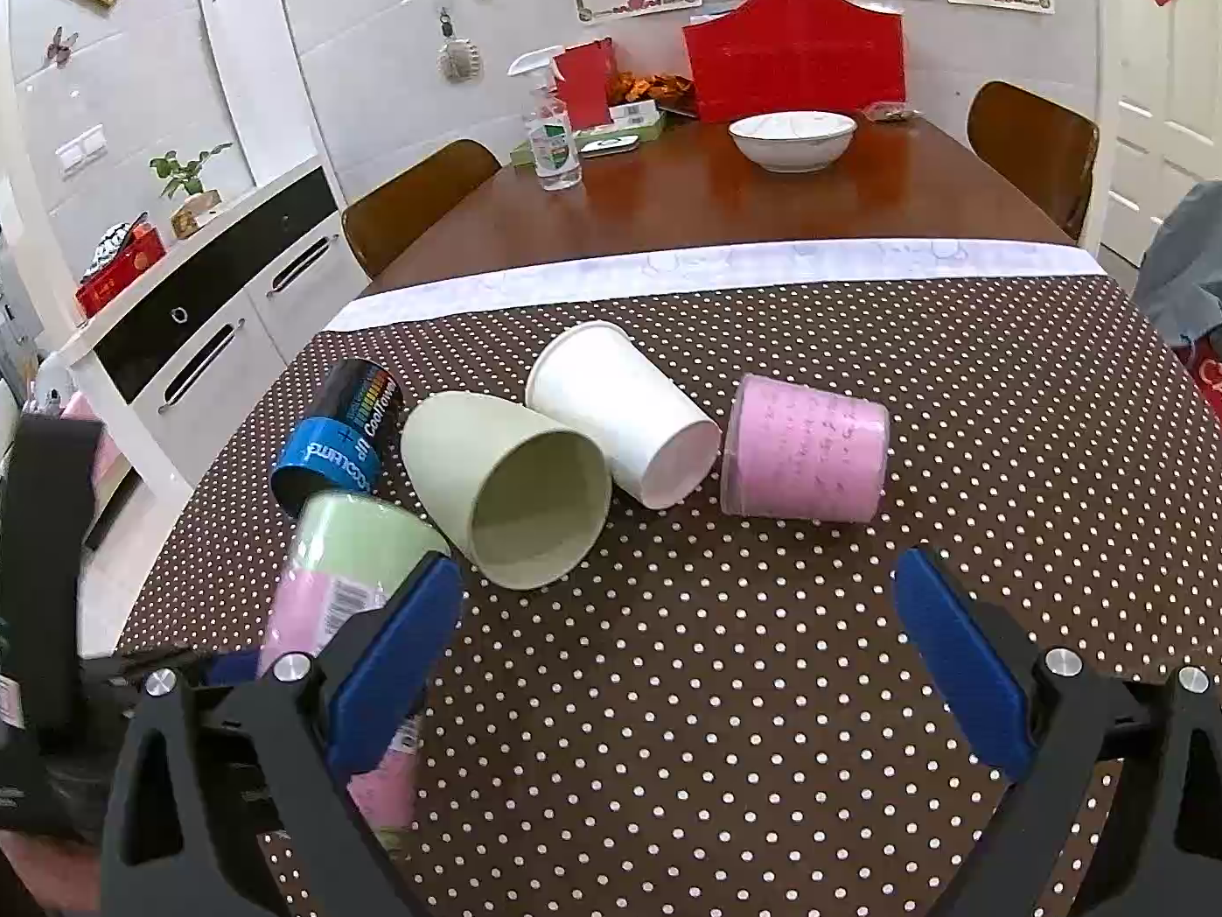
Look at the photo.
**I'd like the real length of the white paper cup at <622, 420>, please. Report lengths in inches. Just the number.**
4.3

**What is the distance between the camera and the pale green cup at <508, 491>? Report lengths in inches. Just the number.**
10.9

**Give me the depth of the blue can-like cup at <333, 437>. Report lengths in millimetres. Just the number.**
281

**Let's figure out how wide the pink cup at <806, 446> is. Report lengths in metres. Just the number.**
0.071

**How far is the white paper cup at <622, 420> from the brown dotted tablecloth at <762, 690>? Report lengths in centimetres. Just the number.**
13.8

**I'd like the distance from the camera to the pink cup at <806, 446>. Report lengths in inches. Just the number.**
8.8

